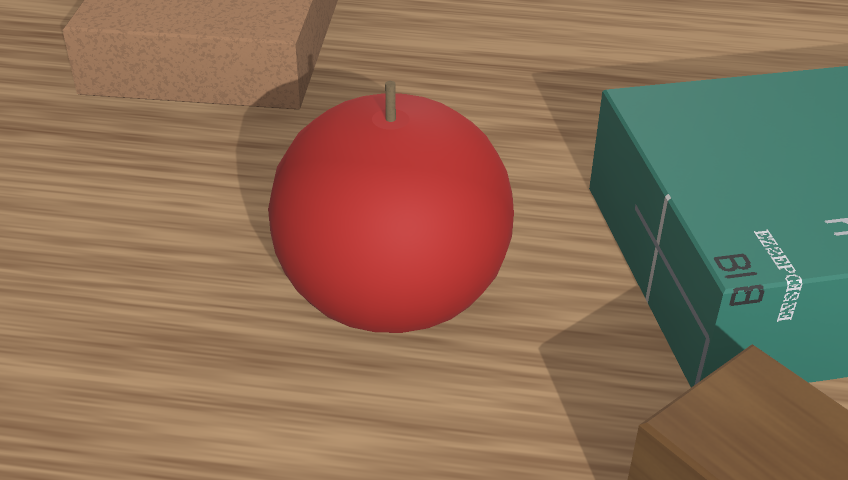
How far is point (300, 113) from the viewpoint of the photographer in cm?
37.6

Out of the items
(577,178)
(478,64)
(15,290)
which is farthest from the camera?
(478,64)

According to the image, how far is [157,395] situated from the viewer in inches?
10.91

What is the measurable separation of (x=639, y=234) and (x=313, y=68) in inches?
5.84

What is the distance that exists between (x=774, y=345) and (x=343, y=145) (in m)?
0.12

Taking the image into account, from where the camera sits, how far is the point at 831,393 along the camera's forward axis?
0.28 meters

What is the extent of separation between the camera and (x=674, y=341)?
28.8 centimetres

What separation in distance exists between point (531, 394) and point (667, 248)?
5.2cm

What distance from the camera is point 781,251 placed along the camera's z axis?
26.5cm

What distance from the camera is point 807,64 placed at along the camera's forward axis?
40.5cm

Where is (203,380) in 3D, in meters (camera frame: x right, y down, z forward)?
(-0.056, 0.036, 0.281)

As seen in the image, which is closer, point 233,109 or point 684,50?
point 233,109

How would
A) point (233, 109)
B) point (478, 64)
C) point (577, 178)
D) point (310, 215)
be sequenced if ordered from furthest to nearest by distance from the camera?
point (478, 64), point (233, 109), point (577, 178), point (310, 215)

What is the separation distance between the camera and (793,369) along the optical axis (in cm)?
27.7

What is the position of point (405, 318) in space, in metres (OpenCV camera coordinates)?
(-0.005, 0.019, 0.270)

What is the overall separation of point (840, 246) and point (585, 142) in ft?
0.38

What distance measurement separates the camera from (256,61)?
367 millimetres

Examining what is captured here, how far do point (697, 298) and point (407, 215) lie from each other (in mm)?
75

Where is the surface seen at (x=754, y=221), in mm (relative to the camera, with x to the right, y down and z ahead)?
(82, -5, 274)

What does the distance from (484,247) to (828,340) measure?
89mm

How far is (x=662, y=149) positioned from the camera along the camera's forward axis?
0.974 ft

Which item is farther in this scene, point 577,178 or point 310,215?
point 577,178
